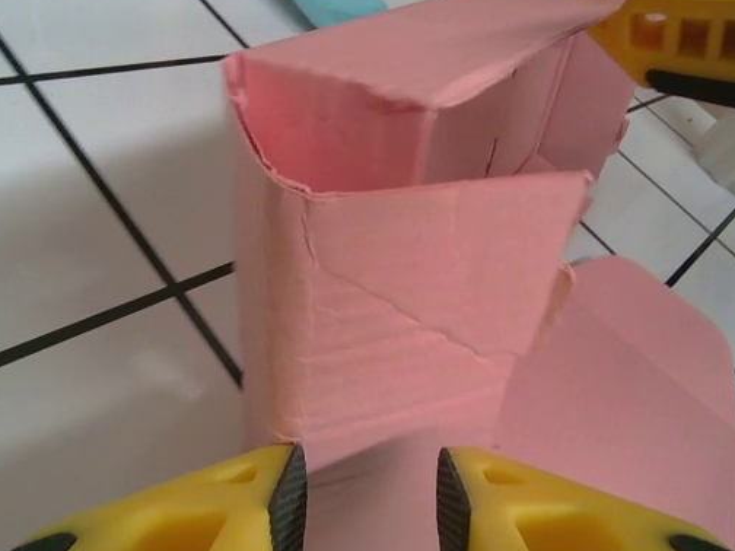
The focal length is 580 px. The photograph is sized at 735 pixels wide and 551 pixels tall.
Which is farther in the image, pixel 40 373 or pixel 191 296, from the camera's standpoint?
pixel 191 296

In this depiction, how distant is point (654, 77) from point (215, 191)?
0.471 ft

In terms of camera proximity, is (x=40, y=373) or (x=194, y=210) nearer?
(x=40, y=373)

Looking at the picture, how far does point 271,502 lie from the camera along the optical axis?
0.072m

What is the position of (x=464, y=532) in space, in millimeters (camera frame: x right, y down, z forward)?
(12, 32, 73)

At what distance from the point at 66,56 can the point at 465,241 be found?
200mm

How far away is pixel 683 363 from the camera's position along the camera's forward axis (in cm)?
24.7

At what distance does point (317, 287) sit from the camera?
76mm

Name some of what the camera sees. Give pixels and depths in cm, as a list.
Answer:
- box [395, 303]: 8.3 cm

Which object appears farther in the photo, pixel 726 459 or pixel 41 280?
pixel 726 459

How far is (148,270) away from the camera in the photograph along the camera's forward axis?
0.565 feet

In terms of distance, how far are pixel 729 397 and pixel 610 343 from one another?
0.061 meters

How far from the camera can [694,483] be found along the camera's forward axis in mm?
209

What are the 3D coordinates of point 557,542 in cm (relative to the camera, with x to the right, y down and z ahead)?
(2.4, 3.4, 7.3)

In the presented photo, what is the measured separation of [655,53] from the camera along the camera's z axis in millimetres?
157

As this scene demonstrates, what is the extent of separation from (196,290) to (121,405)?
0.042m

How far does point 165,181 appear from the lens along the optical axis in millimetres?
196

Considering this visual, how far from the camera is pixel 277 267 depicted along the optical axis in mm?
75
